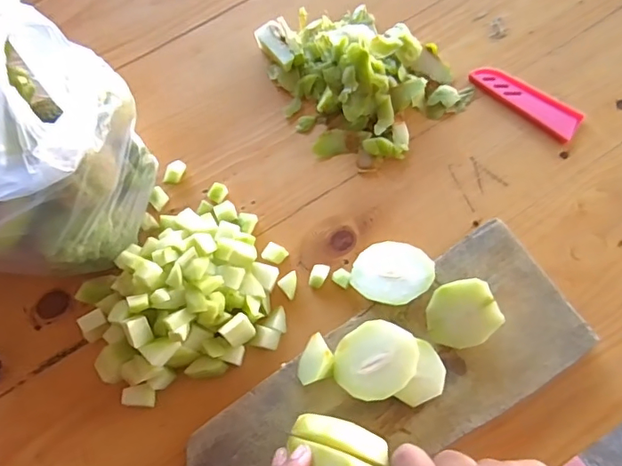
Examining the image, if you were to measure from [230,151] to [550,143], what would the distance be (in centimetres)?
23.8

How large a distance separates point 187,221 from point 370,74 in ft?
0.543

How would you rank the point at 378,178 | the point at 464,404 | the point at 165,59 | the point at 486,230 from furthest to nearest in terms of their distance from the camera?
the point at 165,59 → the point at 378,178 → the point at 486,230 → the point at 464,404

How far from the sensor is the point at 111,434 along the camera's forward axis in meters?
0.331

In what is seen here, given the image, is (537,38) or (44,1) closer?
(537,38)

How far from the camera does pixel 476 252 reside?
0.333 m

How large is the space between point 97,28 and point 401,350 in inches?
13.92

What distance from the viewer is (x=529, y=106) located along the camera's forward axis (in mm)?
376

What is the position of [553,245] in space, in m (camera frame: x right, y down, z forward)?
(0.170, 0.009, 0.343)

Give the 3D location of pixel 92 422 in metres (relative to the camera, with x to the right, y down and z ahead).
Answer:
(-0.137, 0.122, 0.336)

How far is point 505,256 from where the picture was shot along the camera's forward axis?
33.0 centimetres

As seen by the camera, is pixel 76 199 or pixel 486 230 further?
pixel 486 230

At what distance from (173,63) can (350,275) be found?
228 mm

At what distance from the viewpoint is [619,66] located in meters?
0.391

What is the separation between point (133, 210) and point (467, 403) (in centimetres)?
24.7

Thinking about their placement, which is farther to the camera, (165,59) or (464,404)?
(165,59)

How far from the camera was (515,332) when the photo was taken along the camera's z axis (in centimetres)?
31.3

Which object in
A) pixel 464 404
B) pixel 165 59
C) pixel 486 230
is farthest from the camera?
pixel 165 59

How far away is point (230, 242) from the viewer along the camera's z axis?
338 millimetres

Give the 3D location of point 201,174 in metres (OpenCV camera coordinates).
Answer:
(-0.078, -0.041, 0.390)

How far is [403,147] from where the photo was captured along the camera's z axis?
375 millimetres

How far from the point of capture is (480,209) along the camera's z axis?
35.8cm

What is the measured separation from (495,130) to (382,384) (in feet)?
0.682
